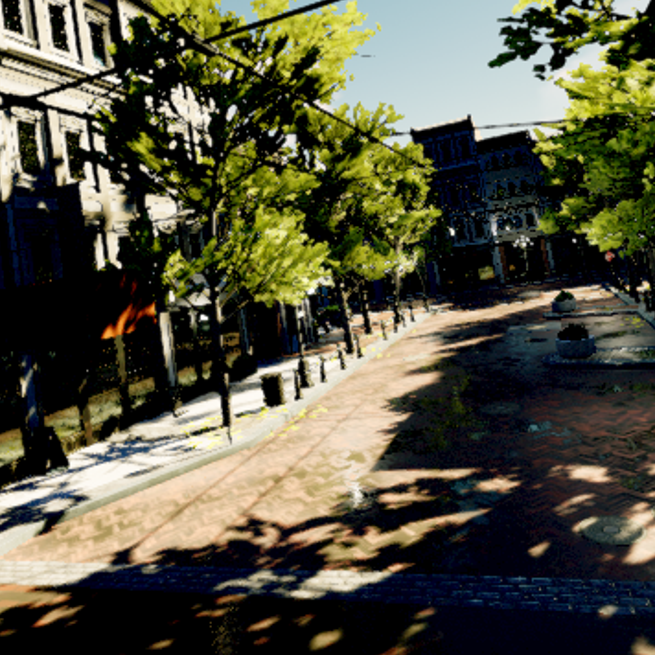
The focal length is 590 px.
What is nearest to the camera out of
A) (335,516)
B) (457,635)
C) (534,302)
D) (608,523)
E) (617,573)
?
(457,635)

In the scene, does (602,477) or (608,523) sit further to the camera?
(602,477)

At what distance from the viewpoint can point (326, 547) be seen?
28.5ft

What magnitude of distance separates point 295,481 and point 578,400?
6.61 metres

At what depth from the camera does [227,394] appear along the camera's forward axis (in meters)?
15.6

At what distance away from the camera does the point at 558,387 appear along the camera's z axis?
14.8m

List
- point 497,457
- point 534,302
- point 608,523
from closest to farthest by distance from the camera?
point 608,523 < point 497,457 < point 534,302

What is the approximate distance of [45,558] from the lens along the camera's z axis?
985cm

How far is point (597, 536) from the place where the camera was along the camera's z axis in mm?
7771

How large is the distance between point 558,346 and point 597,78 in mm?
7519

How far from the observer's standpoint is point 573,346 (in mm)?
16691

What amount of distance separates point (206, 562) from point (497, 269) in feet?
146

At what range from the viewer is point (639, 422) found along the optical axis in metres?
11.5

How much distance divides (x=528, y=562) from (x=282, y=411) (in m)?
9.61

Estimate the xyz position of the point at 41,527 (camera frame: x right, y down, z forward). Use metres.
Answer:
(-4.98, 3.35, 10.97)

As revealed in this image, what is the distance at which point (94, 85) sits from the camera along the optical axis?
16505mm

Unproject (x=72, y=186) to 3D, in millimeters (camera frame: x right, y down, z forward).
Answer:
(-6518, -3637, 14592)

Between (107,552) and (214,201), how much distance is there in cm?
862

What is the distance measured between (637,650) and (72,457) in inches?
511

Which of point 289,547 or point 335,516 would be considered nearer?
point 289,547

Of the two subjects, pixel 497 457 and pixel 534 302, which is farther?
pixel 534 302

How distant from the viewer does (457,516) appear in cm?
896

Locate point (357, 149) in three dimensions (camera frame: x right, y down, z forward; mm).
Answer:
(1185, -7019, 22246)
